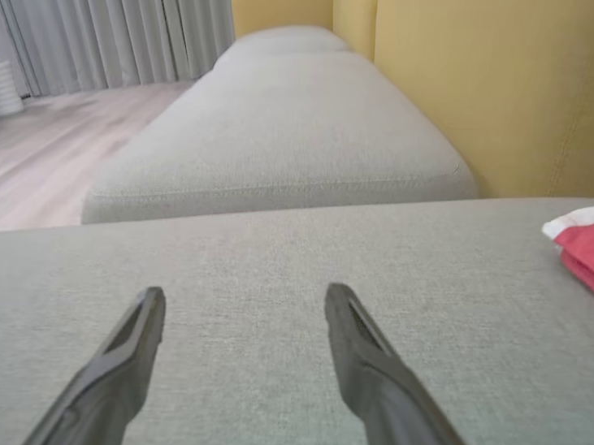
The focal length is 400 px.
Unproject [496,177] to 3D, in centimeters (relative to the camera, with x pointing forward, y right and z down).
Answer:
(59.1, 26.6, -5.9)

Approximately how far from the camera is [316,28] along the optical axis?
7.272 feet

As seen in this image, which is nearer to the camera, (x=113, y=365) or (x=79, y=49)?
(x=113, y=365)

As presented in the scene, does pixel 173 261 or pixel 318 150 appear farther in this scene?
pixel 318 150

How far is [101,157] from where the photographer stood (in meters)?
1.783

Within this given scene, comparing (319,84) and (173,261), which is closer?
(173,261)

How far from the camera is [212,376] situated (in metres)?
0.189

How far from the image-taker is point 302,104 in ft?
2.475

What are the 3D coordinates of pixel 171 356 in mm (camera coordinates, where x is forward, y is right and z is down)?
(201, -66, 71)

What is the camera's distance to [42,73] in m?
3.339

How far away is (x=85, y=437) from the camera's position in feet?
0.192

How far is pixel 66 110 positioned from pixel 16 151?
94.1cm

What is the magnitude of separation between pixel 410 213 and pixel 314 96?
19.80 inches

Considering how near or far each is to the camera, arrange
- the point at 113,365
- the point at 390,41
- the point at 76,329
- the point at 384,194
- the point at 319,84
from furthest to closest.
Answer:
the point at 390,41
the point at 319,84
the point at 384,194
the point at 76,329
the point at 113,365

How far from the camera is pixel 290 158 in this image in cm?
55.8

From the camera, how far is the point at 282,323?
22.4 centimetres

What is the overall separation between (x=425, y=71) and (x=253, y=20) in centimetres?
200.0

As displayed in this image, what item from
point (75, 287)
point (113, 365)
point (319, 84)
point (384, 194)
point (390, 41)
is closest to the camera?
point (113, 365)

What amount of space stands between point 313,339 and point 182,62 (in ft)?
11.769

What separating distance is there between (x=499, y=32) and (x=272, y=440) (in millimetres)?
622

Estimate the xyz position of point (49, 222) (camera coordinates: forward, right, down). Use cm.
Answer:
(122.8, -81.0, -0.7)

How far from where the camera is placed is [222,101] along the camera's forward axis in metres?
0.821

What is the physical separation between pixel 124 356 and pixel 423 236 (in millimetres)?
274
